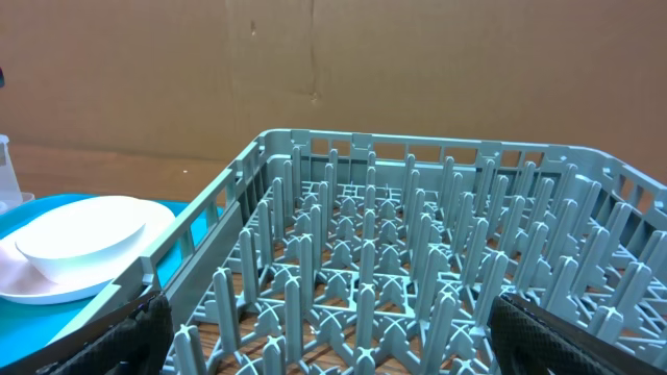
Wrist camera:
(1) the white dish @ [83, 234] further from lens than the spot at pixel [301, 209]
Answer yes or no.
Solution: no
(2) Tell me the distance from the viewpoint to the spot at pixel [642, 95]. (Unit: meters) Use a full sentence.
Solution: Along the camera's viewing axis, the spot at pixel [642, 95] is 0.495 m out.
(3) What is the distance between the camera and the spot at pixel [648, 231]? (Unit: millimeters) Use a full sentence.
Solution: In camera coordinates, the spot at pixel [648, 231] has a depth of 384 mm.
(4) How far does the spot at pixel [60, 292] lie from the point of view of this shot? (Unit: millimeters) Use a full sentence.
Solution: The distance between the lens and the spot at pixel [60, 292] is 306 mm.
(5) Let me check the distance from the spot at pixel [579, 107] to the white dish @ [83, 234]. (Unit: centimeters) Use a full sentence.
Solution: The Euclidean distance from the spot at pixel [579, 107] to the white dish @ [83, 234] measures 68.2 cm.
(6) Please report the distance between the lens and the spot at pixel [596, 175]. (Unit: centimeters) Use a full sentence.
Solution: From the lens, the spot at pixel [596, 175] is about 45.9 cm away.
